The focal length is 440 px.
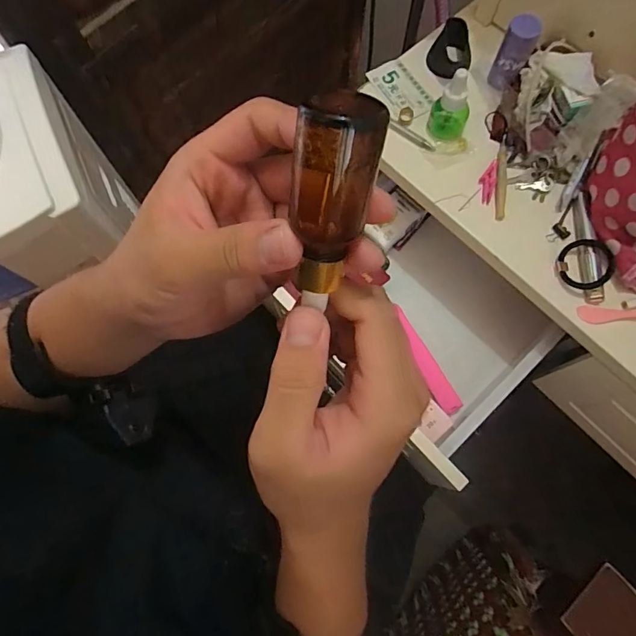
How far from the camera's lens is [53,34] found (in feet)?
1.977

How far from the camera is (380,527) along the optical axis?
21.68 inches

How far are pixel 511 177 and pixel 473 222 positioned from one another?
0.245 feet

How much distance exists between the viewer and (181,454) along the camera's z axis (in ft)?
1.155

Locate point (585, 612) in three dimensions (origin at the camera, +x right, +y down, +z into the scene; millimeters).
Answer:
(335, 368, 555)

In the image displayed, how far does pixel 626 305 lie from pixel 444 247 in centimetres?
25.6

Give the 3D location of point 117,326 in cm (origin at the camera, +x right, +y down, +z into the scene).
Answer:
(-10.4, 0.5, 22.9)

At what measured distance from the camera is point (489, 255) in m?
0.495

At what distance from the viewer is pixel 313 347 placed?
17.5cm

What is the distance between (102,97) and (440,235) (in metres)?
0.562

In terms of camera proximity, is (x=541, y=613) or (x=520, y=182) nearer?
(x=520, y=182)

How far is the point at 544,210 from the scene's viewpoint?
505 mm

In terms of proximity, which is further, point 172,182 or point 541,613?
point 541,613

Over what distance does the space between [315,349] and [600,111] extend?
545 millimetres

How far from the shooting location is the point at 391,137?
531 millimetres

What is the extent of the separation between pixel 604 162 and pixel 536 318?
0.212 metres

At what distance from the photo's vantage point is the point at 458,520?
1117mm

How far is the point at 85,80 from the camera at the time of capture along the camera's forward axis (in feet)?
2.173

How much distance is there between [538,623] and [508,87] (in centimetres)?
72.8

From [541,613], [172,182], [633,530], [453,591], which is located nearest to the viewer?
[172,182]

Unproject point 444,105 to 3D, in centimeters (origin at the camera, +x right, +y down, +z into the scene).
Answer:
(14.6, -24.4, 50.9)

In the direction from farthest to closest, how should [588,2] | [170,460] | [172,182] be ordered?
[588,2] → [170,460] → [172,182]

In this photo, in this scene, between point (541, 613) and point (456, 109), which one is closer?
point (456, 109)
